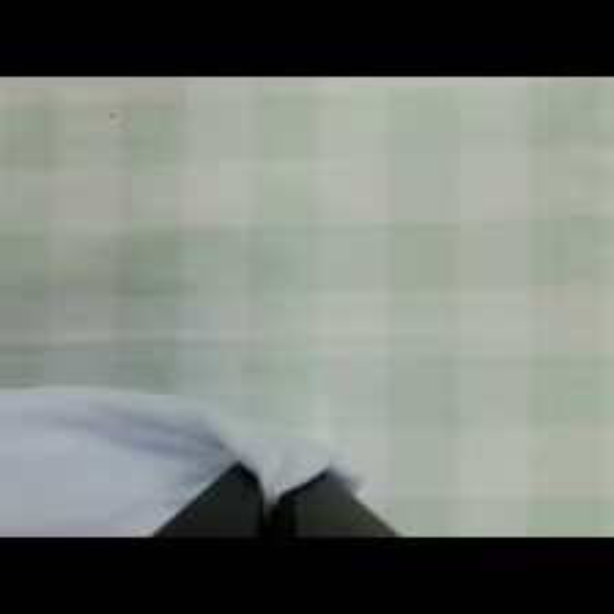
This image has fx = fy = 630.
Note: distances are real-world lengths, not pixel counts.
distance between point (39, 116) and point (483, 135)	26.8 cm.
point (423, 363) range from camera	36.2 cm.
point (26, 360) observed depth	38.0 cm.
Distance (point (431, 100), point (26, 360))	28.7 cm.
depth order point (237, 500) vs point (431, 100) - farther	Point (431, 100).
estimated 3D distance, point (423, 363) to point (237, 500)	23.6 cm.
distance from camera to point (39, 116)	38.9 cm.
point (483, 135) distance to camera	36.7 cm.
